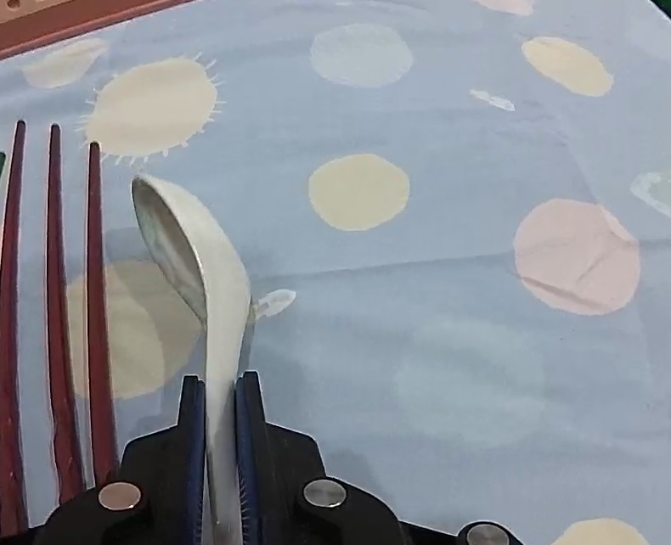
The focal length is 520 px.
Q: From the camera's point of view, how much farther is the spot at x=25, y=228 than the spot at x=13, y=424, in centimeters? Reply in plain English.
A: Around 4.7 centimeters deeper.
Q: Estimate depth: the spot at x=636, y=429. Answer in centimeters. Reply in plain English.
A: That's 13.2 centimeters.
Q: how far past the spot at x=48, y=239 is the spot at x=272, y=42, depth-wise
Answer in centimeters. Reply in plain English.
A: Around 6.7 centimeters, I think.
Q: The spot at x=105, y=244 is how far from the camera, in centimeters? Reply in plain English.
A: It's 17.4 centimeters away.
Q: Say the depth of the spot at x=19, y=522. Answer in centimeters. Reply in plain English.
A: The camera is 11.6 centimeters from the spot at x=19, y=522.
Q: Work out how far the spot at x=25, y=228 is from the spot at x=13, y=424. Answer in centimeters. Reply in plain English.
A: About 8.4 centimeters, straight-line.
